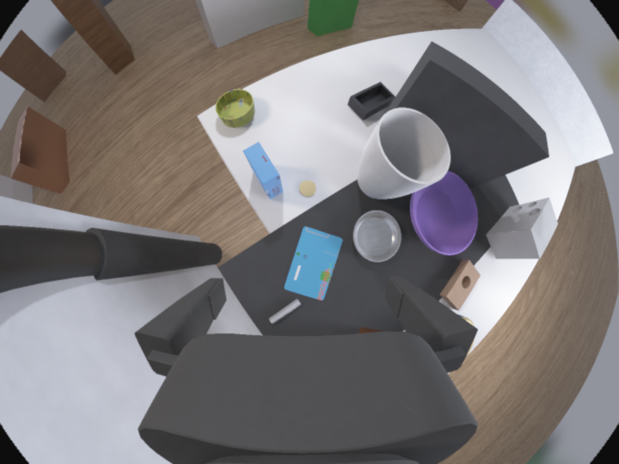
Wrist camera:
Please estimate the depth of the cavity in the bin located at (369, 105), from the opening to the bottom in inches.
0.7

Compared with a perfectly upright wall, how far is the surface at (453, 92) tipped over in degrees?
0

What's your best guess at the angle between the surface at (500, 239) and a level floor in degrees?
90

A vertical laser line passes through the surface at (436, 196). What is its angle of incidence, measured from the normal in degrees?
0

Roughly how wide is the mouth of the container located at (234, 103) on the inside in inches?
2.1

